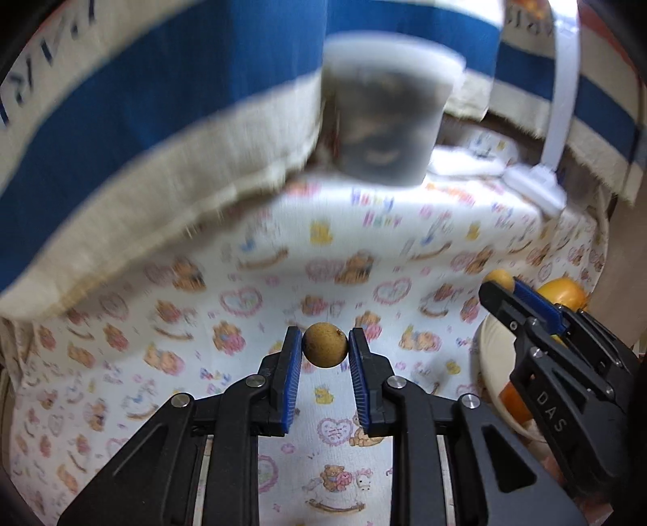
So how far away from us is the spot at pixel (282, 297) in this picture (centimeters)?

22.0 centimeters

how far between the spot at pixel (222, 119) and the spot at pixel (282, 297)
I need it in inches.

6.3 inches

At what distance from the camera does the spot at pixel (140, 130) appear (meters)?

0.082 meters

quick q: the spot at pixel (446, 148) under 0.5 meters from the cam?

yes

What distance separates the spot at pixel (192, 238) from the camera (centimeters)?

16.4 centimeters

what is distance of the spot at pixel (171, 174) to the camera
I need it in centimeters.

10.0 centimeters

